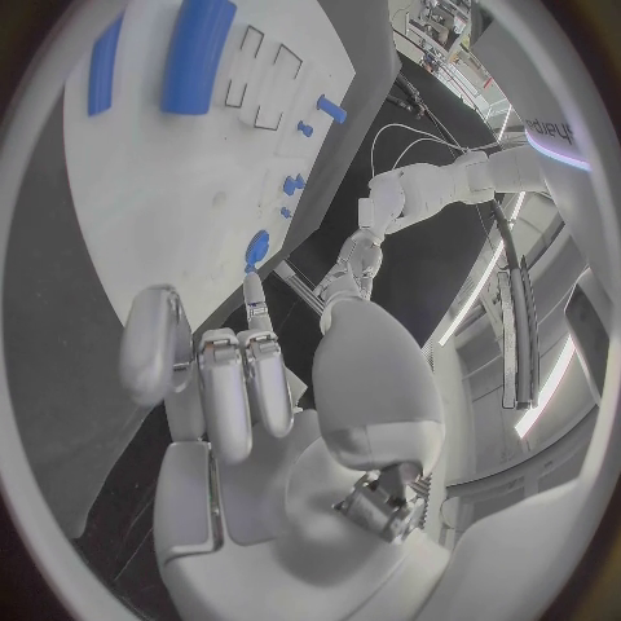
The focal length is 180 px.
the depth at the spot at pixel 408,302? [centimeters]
96.5 centimeters
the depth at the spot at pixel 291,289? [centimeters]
110.0 centimeters
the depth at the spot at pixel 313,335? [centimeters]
102.2 centimeters
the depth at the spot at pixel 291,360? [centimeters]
90.8 centimeters
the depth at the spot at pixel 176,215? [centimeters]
12.3 centimeters
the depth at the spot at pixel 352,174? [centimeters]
73.9 centimeters
